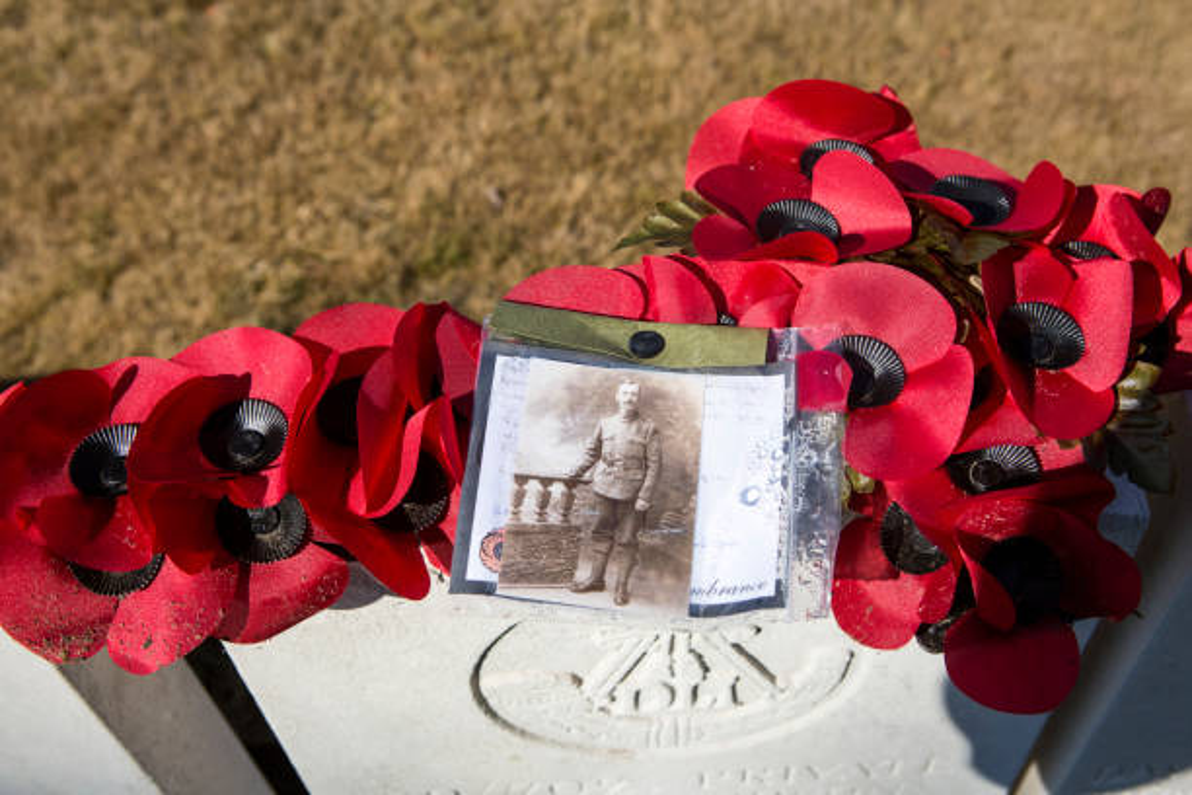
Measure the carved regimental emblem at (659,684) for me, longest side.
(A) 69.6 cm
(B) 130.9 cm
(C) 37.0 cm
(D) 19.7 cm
D
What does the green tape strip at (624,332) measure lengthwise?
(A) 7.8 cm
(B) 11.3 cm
B
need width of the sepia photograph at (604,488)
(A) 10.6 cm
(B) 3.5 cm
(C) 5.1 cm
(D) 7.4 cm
D
